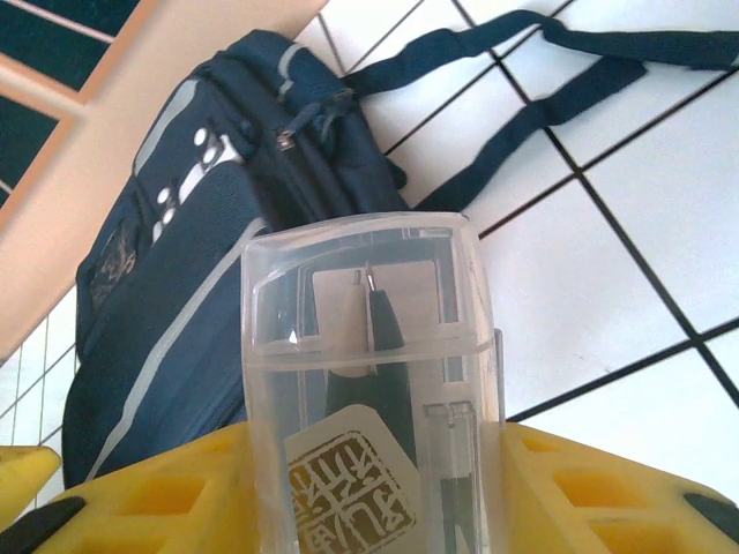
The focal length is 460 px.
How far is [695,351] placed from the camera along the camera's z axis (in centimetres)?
19.2

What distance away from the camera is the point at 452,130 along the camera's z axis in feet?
0.983

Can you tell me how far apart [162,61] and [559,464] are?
0.516 metres

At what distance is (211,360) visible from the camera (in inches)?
8.99

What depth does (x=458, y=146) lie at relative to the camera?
0.963ft

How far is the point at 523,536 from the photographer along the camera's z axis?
6.8 centimetres

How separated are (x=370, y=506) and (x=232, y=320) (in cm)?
16.8

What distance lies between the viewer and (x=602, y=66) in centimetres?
24.6

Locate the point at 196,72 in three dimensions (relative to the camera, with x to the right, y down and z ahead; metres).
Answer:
(-0.160, -0.195, 0.420)

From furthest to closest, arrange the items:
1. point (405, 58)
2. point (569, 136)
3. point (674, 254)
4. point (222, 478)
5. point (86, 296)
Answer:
point (86, 296), point (405, 58), point (569, 136), point (674, 254), point (222, 478)

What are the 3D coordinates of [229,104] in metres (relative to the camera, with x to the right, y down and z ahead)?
(-0.109, -0.139, 0.354)

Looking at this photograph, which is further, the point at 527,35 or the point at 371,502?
the point at 527,35

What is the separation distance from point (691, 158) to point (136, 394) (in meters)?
0.312

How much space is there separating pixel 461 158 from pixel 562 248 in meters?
0.091

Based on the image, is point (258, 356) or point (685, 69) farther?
point (685, 69)

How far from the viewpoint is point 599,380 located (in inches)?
8.35

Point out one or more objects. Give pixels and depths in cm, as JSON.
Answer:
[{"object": "tube", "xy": [370, 369], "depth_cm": 7.5}]

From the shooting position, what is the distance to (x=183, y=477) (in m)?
0.070
